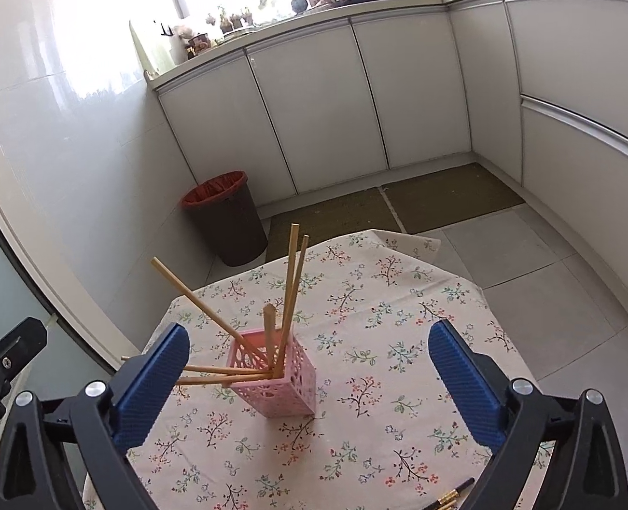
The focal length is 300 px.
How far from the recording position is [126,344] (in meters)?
0.50

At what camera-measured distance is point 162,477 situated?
0.936ft

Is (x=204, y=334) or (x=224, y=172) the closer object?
(x=204, y=334)

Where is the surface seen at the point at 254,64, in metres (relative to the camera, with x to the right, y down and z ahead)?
(-0.218, -0.702, 0.922)

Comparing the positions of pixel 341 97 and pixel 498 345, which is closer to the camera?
pixel 498 345

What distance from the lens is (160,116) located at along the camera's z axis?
976 millimetres

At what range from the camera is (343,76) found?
3.167 feet

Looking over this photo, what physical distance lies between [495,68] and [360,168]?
692mm

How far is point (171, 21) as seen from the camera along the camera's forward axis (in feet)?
3.63

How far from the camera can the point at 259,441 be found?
0.32 metres

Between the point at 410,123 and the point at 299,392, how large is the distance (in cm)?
111.6

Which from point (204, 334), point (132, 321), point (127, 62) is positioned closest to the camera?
point (204, 334)

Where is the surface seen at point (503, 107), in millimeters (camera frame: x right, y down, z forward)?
(650, -492, 769)

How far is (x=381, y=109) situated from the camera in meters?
1.05

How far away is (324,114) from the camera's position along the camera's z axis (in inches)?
41.62

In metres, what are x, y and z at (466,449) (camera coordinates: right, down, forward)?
(0.163, 0.210, 0.236)

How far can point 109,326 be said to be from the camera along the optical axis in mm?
466

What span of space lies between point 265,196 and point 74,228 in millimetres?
843

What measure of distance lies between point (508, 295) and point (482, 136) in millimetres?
711

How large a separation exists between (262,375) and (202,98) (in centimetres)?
106.9

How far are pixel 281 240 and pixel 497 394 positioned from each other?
3.722ft

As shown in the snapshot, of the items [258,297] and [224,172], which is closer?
[258,297]

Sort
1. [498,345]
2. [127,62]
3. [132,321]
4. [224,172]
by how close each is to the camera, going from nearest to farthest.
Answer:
[498,345] < [132,321] < [127,62] < [224,172]
